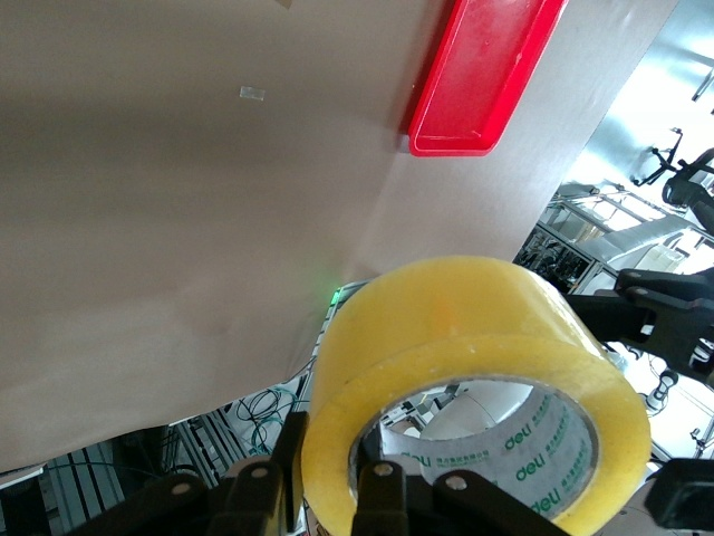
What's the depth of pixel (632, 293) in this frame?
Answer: ~27.9 centimetres
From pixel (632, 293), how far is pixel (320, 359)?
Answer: ~23.3 centimetres
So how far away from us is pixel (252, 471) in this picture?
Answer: ~11.7 centimetres
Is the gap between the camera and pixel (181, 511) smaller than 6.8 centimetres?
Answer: no
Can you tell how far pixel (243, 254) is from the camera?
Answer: ~66.7 centimetres
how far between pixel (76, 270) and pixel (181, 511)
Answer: ~50.8 centimetres
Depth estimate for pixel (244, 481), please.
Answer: ~11.4 centimetres
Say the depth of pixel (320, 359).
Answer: ~14.5 centimetres
